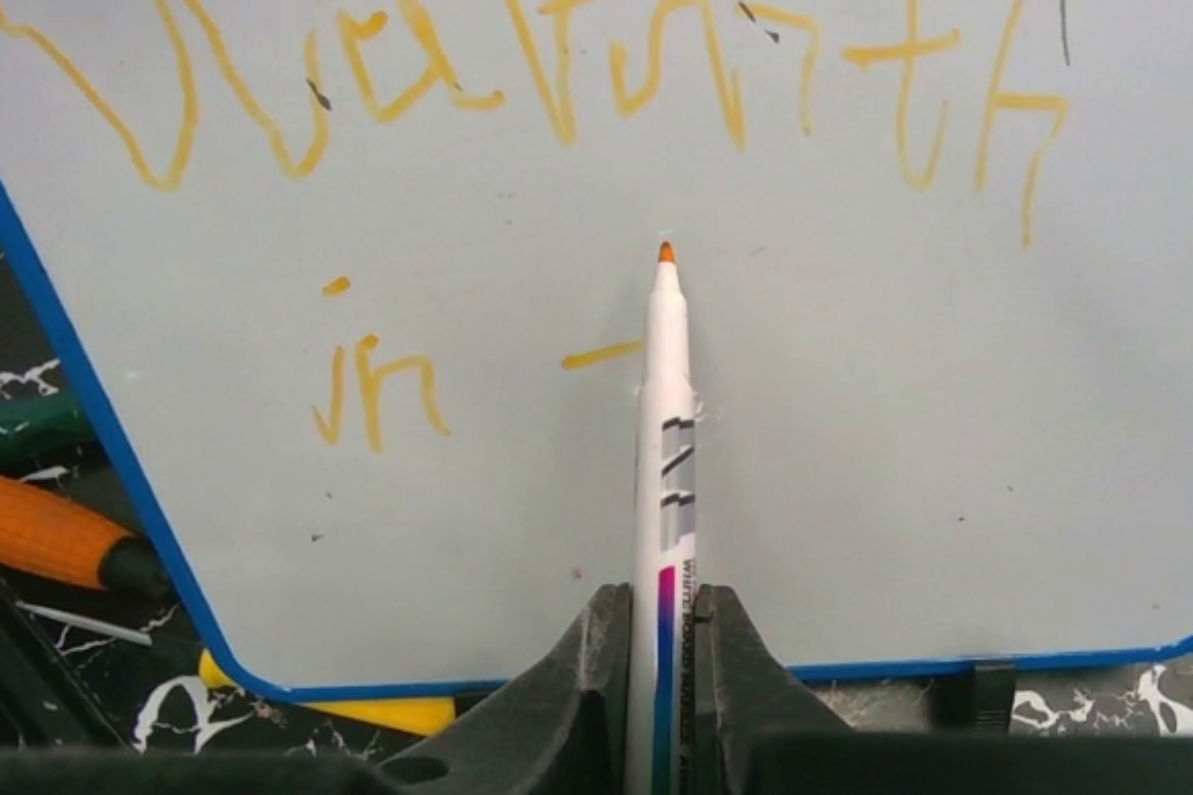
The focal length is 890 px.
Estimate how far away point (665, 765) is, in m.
0.11
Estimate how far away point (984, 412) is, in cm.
21.4
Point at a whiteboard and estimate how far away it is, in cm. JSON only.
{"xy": [1032, 216], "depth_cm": 18.4}
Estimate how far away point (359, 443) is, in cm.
21.3
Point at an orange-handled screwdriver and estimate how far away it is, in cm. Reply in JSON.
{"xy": [1, 517], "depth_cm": 27.8}
